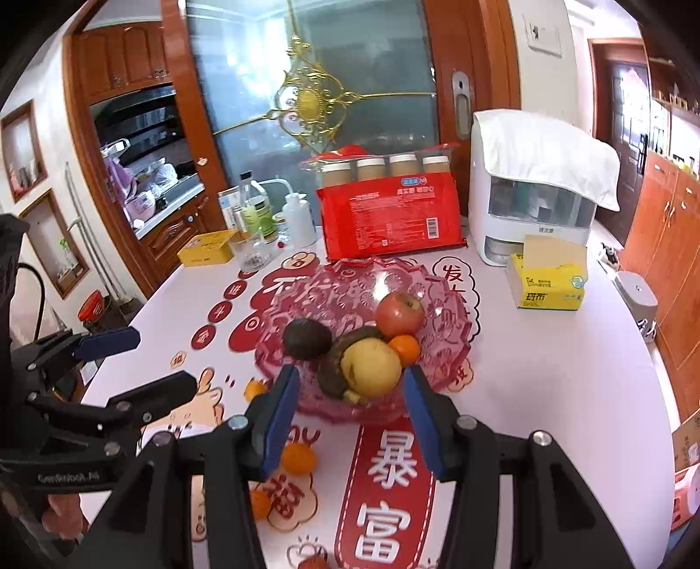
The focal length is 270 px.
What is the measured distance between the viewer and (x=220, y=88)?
0.48m

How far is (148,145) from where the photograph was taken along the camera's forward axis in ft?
4.43

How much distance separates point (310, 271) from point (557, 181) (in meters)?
0.50

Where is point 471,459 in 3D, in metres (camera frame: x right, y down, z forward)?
(0.034, 0.044, 0.060)

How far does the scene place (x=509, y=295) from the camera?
416mm

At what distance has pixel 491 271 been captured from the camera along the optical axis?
1.536 feet

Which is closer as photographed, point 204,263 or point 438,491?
point 438,491

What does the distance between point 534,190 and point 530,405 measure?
0.34 meters

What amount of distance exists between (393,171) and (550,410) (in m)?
0.48

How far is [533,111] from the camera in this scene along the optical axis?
0.36 metres

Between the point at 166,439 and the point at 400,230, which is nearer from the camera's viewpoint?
the point at 166,439

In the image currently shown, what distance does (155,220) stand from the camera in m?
1.18

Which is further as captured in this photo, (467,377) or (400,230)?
(400,230)

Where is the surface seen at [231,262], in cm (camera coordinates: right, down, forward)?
(-30.8, -9.9, 63.3)

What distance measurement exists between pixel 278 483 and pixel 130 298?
1594 mm

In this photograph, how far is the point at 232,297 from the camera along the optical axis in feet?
1.72

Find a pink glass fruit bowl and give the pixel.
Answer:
[451, 350]

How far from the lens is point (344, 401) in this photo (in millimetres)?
281
